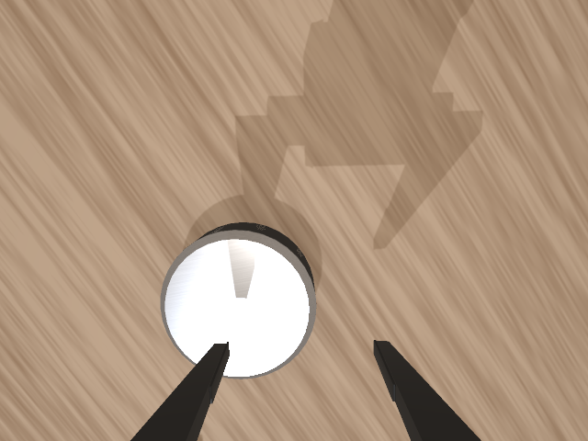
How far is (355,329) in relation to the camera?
0.231m

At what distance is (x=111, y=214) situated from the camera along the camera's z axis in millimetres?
222

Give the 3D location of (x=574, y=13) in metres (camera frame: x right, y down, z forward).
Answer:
(0.156, -0.115, 0.201)

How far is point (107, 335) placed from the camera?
0.234 meters

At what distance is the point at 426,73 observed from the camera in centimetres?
20.7

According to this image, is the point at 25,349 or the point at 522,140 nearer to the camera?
the point at 522,140

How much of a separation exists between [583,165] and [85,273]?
0.308m

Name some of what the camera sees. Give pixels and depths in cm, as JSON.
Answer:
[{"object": "can", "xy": [241, 299], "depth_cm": 19.2}]

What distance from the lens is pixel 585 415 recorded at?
0.238m

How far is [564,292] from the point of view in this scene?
0.225m

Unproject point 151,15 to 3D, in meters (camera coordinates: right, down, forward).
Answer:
(-0.080, -0.116, 0.204)

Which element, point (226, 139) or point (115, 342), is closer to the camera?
point (226, 139)

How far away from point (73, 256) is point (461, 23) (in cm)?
26.7

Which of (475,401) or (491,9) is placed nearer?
(491,9)

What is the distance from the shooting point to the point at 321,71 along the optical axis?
0.207m

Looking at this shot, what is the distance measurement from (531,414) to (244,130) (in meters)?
0.260

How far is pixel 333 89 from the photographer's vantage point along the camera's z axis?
0.209 metres

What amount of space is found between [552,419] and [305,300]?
19.2cm
